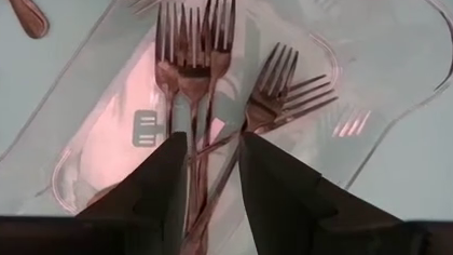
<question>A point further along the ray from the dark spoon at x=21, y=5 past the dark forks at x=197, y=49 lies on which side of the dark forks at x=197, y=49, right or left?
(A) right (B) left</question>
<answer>A</answer>
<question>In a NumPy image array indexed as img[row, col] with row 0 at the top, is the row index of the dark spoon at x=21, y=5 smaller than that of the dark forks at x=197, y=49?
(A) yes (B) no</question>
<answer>A</answer>
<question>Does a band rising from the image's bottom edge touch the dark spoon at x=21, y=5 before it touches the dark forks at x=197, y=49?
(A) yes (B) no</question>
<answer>B</answer>
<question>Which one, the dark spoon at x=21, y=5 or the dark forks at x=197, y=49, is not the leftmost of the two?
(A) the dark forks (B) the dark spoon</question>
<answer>A</answer>
